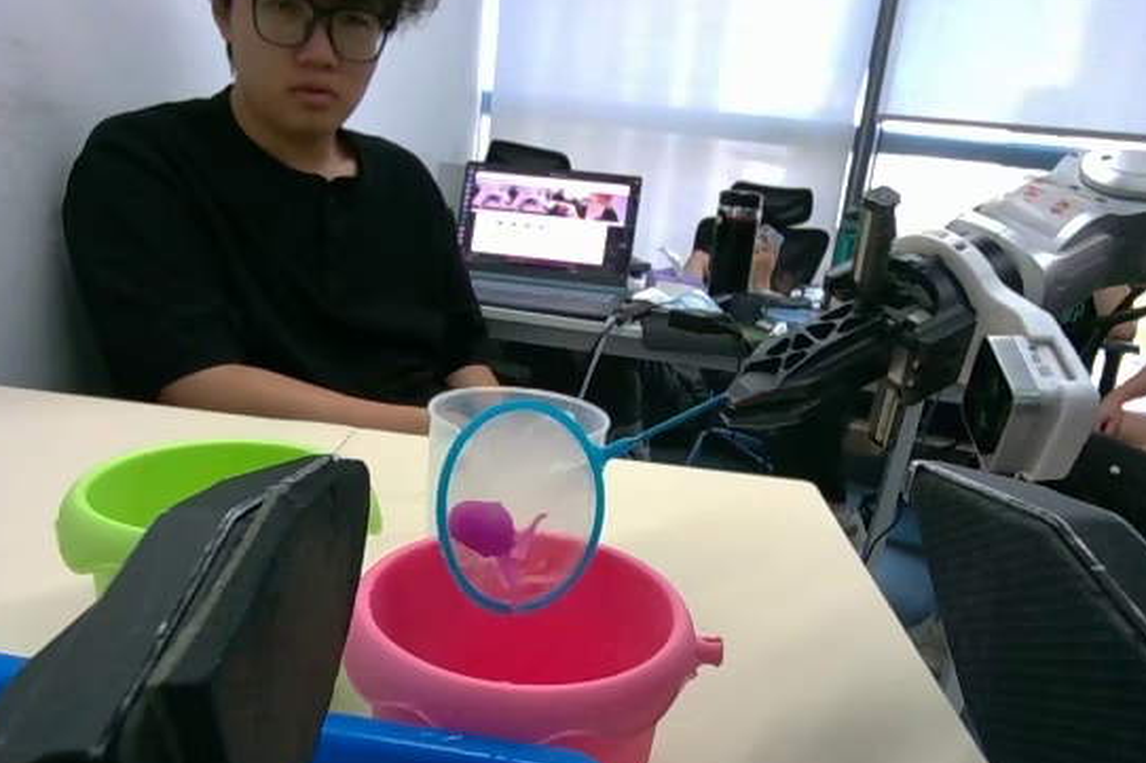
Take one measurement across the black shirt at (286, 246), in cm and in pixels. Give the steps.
Physical span ≈ 45.2 cm
Edge pixels: (67, 243), (456, 249)
Span in the image = sqrt((456 - 67)^2 + (249 - 243)^2) = 389 px
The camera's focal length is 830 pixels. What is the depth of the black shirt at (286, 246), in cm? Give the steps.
Distance from the camera = focal length * physical span / span in the image = 830 * 45.2 / 389 = 96.4 cm
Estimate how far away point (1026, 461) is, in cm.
31.8
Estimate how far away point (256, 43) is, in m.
0.862
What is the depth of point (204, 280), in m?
0.899
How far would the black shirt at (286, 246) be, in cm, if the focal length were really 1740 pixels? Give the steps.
Distance from the camera = focal length * physical span / span in the image = 1740 * 45.2 / 389 = 202.2 cm
